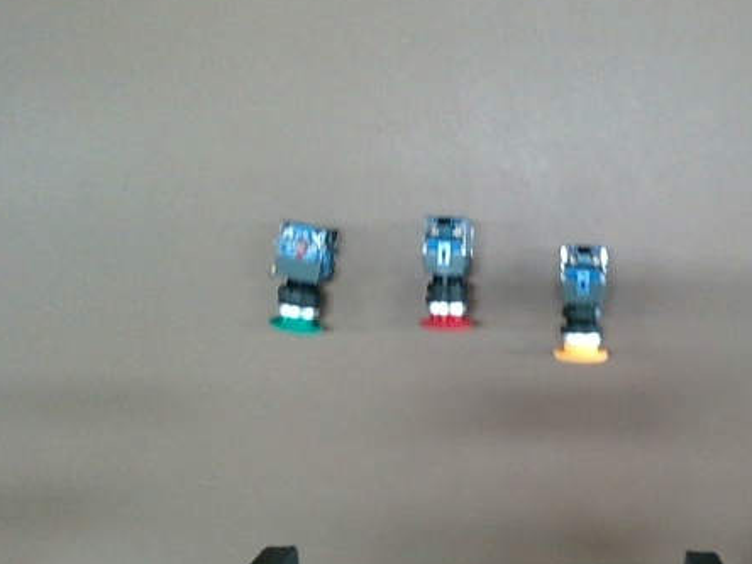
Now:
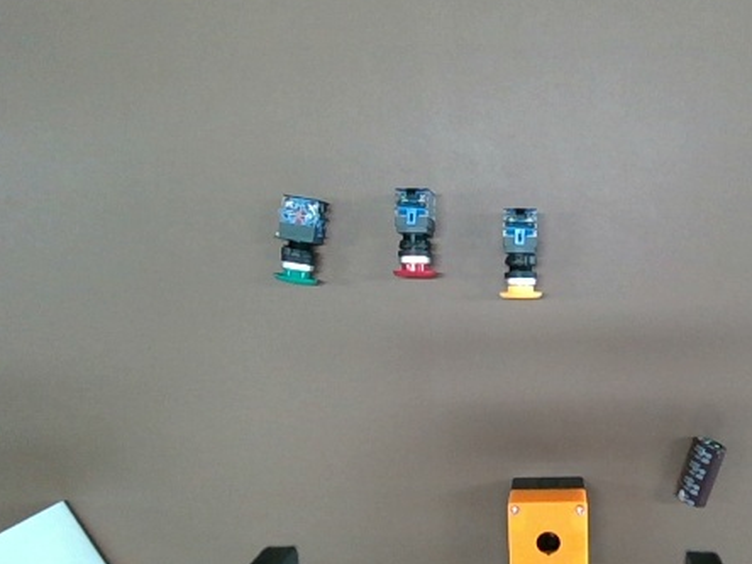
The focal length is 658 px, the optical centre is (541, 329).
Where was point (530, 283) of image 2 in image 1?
[594, 342]
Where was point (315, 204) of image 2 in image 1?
[322, 232]
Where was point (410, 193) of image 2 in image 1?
[443, 224]
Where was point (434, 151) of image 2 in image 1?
[473, 167]
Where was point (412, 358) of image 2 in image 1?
[440, 424]
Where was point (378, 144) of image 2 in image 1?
[402, 157]
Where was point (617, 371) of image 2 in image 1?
[697, 448]
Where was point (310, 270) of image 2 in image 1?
[315, 315]
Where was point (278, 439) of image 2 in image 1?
[275, 516]
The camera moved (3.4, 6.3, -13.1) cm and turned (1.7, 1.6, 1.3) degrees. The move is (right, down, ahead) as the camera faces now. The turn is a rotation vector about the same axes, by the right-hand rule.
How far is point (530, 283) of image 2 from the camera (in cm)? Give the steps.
In image 1: (594, 342)
Lens distortion: small
Corrected for the turn = (594, 342) rotated by (-1.7, -1.6, -1.3) degrees = (576, 361)
Shift in y = 361 - 283 = 78 px
Pixels from centre = 361 - 329 = 32 px
Depth = (focal length · move down - pixels from centre · move ahead) / shift = (658 · 6.3 - 32 · (-13.1)) / 78 = (4145.4 - (-419.2)) / 78 = 4564.6 / 78 = 58.5 cm
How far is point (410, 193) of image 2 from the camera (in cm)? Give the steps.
In image 1: (443, 224)
Lens distortion: small
Corrected for the turn = (443, 224) rotated by (-1.7, -1.6, -1.3) degrees = (422, 246)
Shift in y = 246 - 193 = 53 px
Pixels from centre = 246 - 329 = -83 px
Depth = (focal length · move down - pixels from centre · move ahead) / shift = (658 · 6.3 - (-83) · (-13.1)) / 53 = (4145.4 - 1087.3) / 53 = 3058.1 / 53 = 57.7 cm
